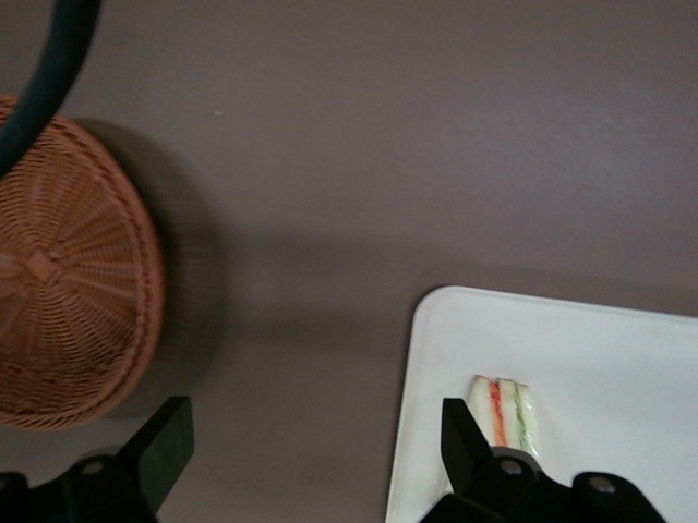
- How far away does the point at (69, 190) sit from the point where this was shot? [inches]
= 14.9
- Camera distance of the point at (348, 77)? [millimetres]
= 340
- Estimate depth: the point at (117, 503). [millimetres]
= 86
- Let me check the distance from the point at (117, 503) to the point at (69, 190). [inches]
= 14.9
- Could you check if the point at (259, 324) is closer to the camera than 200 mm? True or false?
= False.
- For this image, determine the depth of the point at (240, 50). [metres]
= 0.349
